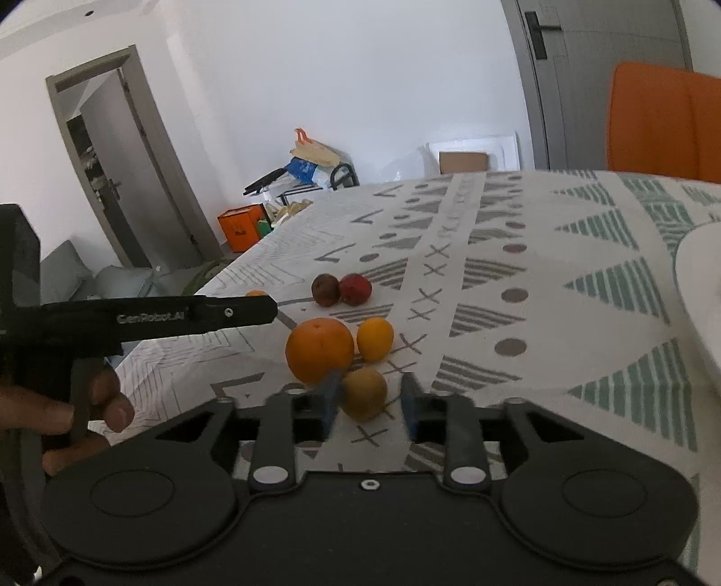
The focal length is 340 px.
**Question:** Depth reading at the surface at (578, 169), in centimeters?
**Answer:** 127cm

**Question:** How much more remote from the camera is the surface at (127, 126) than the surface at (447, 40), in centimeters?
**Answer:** 82cm

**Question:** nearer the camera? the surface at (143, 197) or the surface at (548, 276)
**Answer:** the surface at (548, 276)

